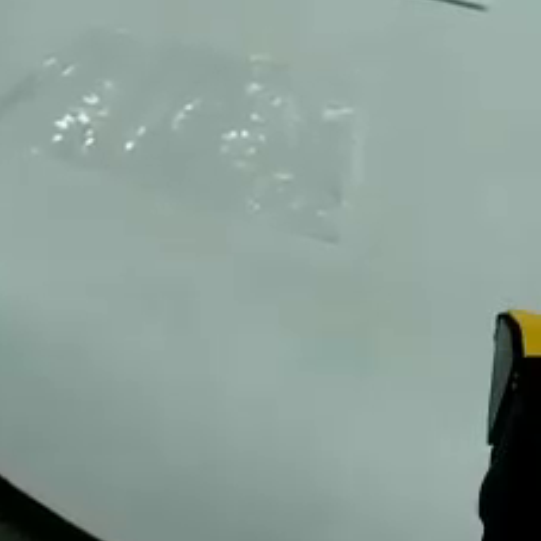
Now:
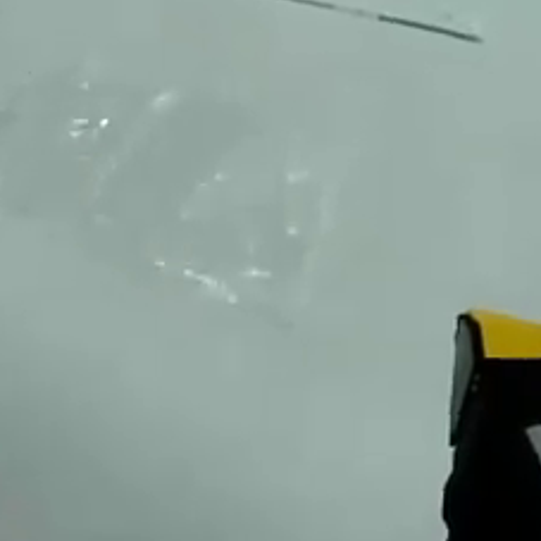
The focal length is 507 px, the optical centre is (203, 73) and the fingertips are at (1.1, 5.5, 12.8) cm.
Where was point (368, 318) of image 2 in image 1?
[401, 247]
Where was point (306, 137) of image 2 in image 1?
[331, 86]
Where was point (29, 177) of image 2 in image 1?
[62, 129]
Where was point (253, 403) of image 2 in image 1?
[300, 323]
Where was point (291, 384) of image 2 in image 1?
[335, 306]
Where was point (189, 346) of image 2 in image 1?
[232, 272]
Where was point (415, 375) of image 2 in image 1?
[450, 315]
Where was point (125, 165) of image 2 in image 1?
[156, 114]
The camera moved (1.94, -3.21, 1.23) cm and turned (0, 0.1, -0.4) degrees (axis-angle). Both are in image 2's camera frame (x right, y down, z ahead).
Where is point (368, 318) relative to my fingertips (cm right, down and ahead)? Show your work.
Match in image 1: (401, 247)
Lens distortion: too large to triangulate
Depth ≈ 21.5 cm
Right of the camera ≈ 7.9 cm
Down from the camera ≈ 11.8 cm
Offset = (right, down, depth) − fingertips = (7.9, 11.8, 21.5) − (1.1, 5.5, 12.8) = (6.8, 6.3, 8.7) cm
Is that point where the fingertips would close? no
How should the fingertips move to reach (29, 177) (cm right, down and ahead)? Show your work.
Match in image 1: (62, 129)
Lens distortion: too large to triangulate
Depth ≈ 30.3 cm
Right of the camera ≈ -11.0 cm
Down from the camera ≈ 6.6 cm
Offset = (right, down, depth) − fingertips = (-11.0, 6.6, 30.3) − (1.1, 5.5, 12.8) = (-12.1, 1.1, 17.5) cm
Is that point where the fingertips would close? no
